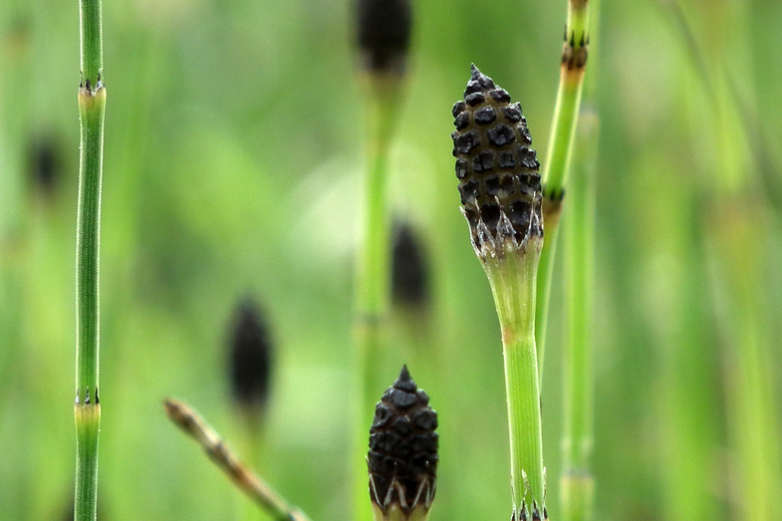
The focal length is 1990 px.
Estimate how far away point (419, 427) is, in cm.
15.5
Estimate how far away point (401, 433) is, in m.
0.15
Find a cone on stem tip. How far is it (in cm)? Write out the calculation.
Position in the image: (497, 169)
Endpoints: (473, 65), (510, 252)
Size in the image = √((510 - 473)² + (252 - 65)²) = 191 px
Actual size ≈ 1.5 cm
Distance from the camera = focal length × actual size / size in the image = 1990 × 1.5 / 191 = 15.6 cm
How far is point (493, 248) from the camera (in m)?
0.16
